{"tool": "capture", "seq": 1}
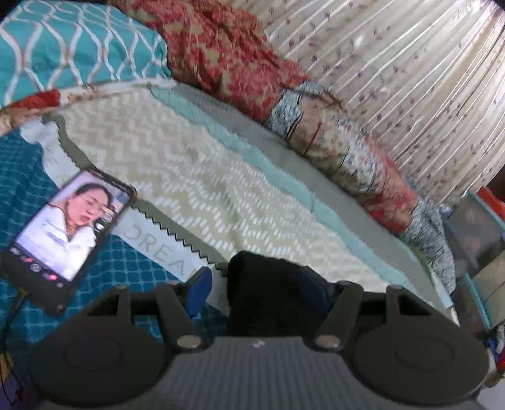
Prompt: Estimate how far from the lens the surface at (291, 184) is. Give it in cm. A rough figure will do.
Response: 50

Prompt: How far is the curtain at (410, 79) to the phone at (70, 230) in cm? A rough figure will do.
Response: 152

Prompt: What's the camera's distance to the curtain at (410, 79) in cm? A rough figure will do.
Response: 95

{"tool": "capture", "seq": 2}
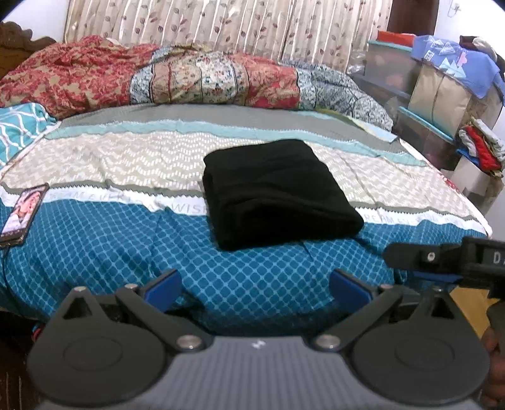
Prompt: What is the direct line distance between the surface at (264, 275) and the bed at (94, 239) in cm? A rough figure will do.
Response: 21

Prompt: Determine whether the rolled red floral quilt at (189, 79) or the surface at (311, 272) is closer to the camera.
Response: surface at (311, 272)

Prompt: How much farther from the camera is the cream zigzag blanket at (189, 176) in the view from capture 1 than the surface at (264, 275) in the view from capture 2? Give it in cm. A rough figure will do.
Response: 5

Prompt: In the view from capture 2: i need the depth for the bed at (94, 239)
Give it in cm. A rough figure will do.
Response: 23

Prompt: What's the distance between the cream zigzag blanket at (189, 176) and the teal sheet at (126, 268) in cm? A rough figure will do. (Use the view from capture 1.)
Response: 16

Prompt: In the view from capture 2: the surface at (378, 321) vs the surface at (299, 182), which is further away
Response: surface at (299, 182)

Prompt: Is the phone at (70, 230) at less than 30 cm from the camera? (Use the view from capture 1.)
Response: yes

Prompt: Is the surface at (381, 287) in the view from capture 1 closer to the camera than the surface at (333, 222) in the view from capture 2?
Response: no

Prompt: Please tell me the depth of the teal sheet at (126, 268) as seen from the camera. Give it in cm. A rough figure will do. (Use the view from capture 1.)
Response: 17

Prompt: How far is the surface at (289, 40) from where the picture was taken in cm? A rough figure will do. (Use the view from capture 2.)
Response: 116

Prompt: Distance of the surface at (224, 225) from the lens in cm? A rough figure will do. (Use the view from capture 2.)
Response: 26

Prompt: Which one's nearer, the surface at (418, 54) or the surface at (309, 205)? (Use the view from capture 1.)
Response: surface at (309, 205)

